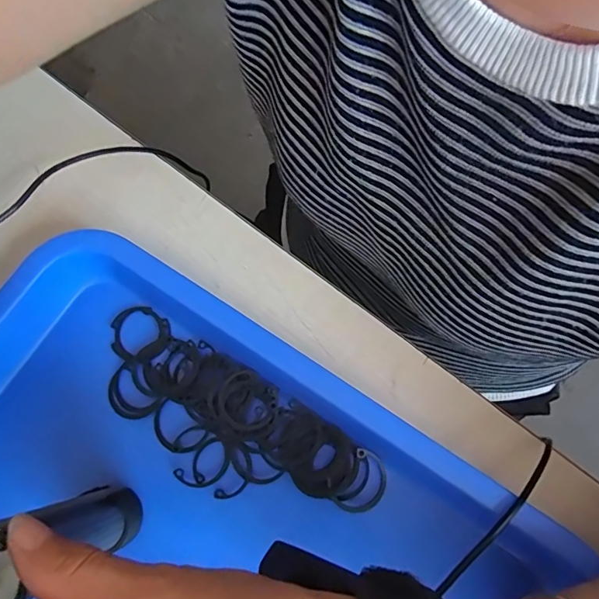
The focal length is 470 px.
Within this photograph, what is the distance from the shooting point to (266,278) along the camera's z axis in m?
0.319

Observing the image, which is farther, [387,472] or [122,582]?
[387,472]

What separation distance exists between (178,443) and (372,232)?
17.1cm

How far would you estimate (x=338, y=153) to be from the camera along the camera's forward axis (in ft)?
0.791

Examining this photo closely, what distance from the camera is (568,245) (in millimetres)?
185

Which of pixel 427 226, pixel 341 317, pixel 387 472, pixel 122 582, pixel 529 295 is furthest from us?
pixel 341 317

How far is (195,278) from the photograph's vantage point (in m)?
0.318

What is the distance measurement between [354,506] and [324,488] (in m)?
0.023

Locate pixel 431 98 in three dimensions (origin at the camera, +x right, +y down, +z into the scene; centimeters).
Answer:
(5.1, -7.7, 18.7)

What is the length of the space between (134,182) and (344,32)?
0.204 m

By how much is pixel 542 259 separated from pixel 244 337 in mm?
174

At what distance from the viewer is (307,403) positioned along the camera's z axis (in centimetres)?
28.8

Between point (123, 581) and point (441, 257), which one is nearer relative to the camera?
point (123, 581)

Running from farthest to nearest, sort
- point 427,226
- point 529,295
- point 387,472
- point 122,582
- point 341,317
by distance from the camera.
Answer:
point 341,317
point 387,472
point 427,226
point 529,295
point 122,582

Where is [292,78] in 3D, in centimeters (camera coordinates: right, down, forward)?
(-0.4, -11.3, 24.7)

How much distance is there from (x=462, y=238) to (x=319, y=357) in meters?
0.122

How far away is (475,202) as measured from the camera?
207 mm

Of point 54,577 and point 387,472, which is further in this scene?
point 387,472

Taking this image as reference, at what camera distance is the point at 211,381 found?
29.1cm

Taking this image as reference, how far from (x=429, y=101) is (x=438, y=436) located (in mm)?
189

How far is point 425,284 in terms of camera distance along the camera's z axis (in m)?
0.259

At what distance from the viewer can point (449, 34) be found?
168 mm

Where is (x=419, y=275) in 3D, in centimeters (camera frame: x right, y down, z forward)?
(6.5, -1.3, 25.9)
